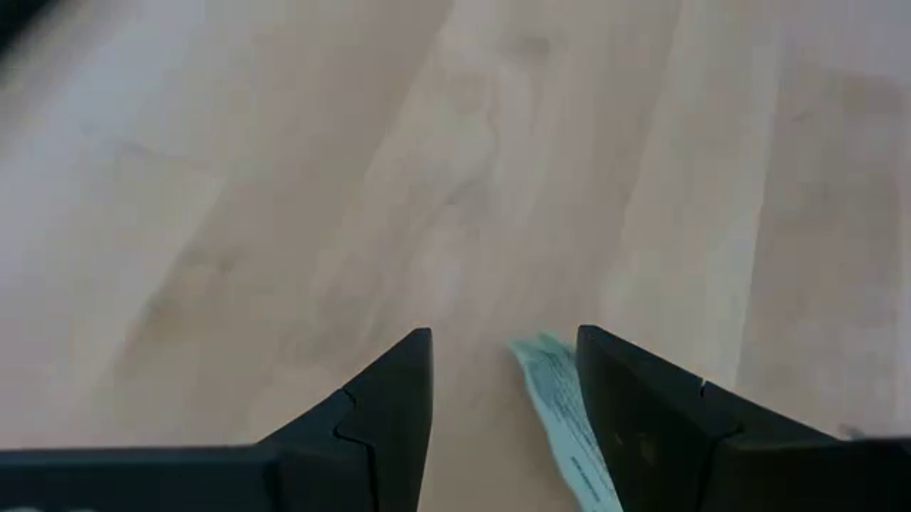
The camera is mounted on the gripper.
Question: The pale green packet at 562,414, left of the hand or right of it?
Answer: Right

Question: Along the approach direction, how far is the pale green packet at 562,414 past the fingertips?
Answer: 2.0 centimeters

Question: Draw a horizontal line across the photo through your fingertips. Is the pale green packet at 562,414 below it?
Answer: Yes

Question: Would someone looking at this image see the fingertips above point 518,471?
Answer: Yes

